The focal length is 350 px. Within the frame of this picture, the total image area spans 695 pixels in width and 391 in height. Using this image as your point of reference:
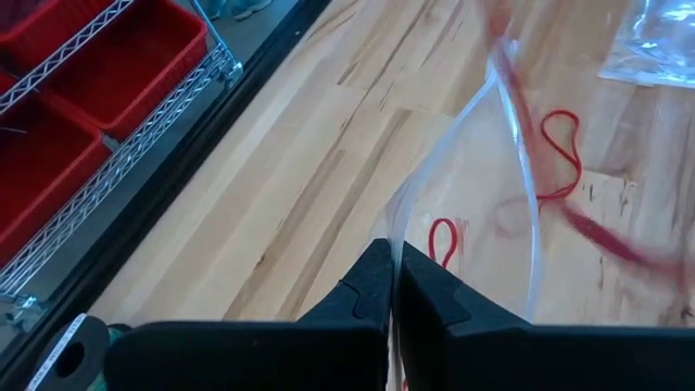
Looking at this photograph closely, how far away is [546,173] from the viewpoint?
29.7 cm

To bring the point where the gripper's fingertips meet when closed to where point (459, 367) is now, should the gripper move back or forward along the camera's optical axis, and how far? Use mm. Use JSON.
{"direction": "back", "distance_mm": 61}

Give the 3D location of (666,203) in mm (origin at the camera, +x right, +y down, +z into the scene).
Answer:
(237, 4, 261)

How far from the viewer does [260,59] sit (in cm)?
46.2

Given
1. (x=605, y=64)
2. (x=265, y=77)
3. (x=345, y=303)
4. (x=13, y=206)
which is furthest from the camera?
(x=13, y=206)

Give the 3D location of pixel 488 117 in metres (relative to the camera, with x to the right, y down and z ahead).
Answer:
(0.134, -0.079, 0.342)

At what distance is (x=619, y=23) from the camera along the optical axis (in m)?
0.363

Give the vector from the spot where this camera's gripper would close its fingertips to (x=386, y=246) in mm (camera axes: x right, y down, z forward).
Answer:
(0, -6, -9)

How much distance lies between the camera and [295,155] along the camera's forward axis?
378 mm

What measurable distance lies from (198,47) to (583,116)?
58.97 inches

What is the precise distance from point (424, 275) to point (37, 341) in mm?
396

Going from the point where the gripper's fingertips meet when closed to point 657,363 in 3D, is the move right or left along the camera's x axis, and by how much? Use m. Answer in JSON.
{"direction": "right", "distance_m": 0.021}

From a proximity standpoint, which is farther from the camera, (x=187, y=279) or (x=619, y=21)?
(x=619, y=21)

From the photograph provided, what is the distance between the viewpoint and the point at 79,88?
126.7cm

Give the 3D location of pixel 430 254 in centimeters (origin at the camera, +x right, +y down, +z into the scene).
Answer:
(6.5, 4.5, 28.5)

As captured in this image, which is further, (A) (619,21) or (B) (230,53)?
(B) (230,53)

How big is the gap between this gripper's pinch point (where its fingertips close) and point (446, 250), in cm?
18.8

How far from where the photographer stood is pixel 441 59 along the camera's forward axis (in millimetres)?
401

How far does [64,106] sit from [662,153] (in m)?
1.591

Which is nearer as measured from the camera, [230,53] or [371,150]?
[371,150]

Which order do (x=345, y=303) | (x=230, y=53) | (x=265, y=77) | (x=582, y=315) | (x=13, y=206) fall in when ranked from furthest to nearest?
(x=230, y=53) > (x=13, y=206) > (x=265, y=77) > (x=582, y=315) > (x=345, y=303)

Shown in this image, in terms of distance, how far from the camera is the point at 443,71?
0.390 m

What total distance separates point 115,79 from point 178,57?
0.247m

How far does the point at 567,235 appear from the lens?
267mm

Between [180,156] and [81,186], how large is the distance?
3.822 ft

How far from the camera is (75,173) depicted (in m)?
1.227

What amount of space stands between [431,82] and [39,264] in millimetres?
1476
